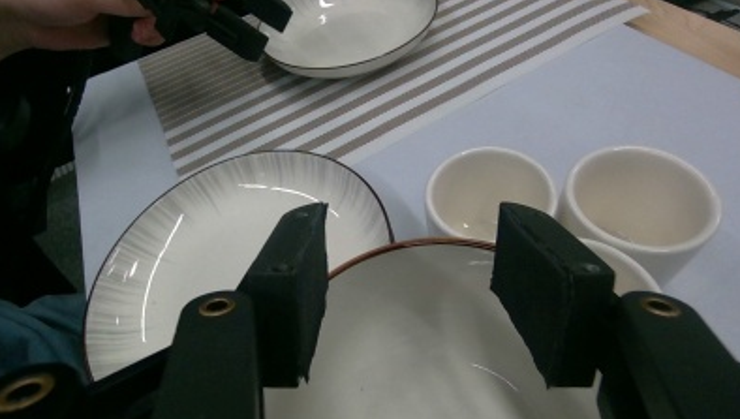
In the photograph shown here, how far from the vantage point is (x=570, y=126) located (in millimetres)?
305

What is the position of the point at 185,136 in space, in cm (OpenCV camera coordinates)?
(-17.1, -6.8, 38.0)

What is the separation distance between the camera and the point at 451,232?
18.9 centimetres

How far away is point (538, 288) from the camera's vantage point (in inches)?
3.05

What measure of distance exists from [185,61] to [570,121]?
40.7cm

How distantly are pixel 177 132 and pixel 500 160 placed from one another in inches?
12.00

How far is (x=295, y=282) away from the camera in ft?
0.24

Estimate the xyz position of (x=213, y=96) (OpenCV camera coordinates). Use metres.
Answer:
(-0.156, -0.112, 0.410)

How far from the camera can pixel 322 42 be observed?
42.5cm

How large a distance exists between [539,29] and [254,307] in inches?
16.06

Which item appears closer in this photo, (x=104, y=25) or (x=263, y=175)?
(x=263, y=175)

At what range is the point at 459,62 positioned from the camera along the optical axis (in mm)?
374

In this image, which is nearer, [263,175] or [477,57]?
[263,175]

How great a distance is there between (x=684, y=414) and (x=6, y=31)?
17.29 inches

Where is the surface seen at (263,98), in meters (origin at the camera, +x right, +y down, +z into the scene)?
(-0.101, -0.106, 0.393)

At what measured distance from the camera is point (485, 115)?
1.075ft

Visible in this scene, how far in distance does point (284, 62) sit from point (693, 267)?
339 millimetres

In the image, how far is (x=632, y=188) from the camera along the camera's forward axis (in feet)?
0.69

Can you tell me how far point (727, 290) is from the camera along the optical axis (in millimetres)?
217

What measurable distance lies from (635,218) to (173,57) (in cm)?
48.4

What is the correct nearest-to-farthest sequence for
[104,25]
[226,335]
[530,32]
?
1. [226,335]
2. [104,25]
3. [530,32]

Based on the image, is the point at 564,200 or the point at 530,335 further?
the point at 564,200

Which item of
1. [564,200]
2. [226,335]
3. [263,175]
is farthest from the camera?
[263,175]
